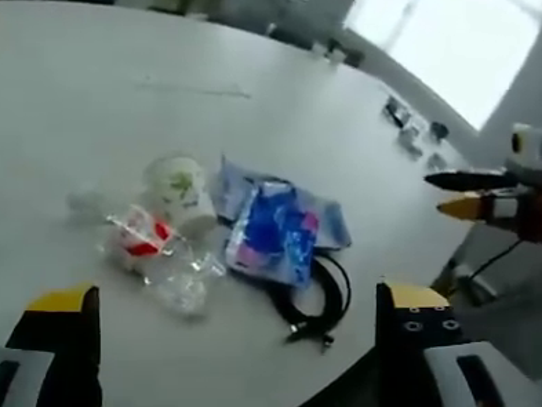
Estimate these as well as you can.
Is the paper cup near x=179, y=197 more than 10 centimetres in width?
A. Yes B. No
B
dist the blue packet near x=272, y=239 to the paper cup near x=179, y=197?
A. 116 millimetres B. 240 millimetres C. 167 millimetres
A
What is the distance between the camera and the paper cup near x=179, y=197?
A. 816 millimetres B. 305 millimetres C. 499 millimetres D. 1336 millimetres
B
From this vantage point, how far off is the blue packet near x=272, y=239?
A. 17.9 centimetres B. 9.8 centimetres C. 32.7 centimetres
C
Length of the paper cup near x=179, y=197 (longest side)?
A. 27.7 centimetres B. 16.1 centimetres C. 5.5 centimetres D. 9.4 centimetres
D
